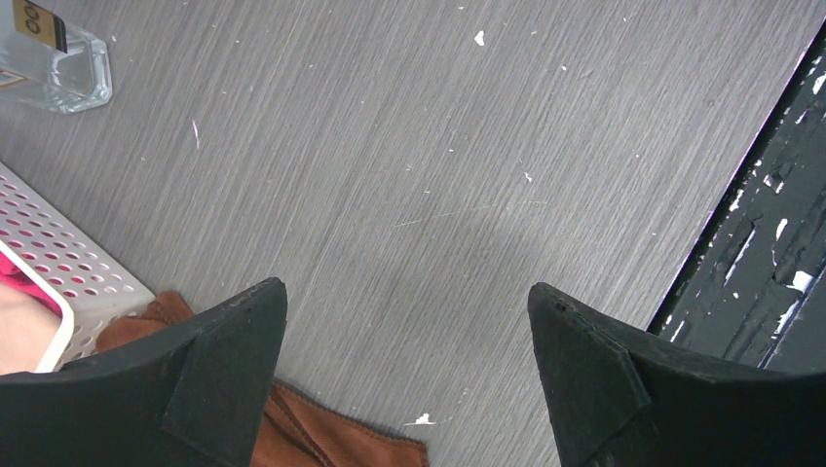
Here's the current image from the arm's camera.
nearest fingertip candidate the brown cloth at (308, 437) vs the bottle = the brown cloth
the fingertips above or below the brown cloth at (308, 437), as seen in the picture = above
